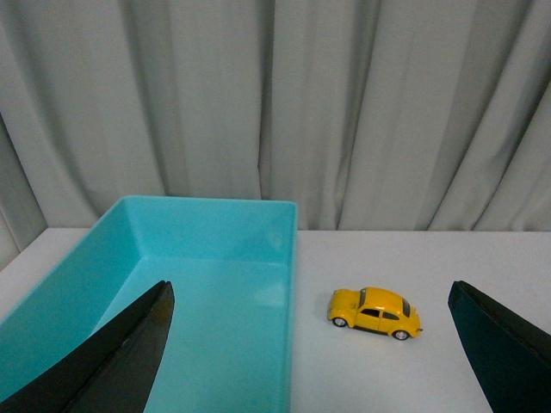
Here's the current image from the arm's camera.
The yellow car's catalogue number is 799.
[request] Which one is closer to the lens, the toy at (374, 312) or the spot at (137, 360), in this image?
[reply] The spot at (137, 360).
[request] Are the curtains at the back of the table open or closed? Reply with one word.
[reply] Closed
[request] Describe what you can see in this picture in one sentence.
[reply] A small yellow toy car sits on a white table beside a large teal bin, with grey curtains behind and two dark gripper fingers at the sides.
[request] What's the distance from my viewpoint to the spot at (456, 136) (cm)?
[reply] Roughly 47.9 centimetres.
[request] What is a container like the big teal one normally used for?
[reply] Holding or storing things
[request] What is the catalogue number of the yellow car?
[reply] 799
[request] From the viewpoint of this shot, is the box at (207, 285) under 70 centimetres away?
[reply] Yes.
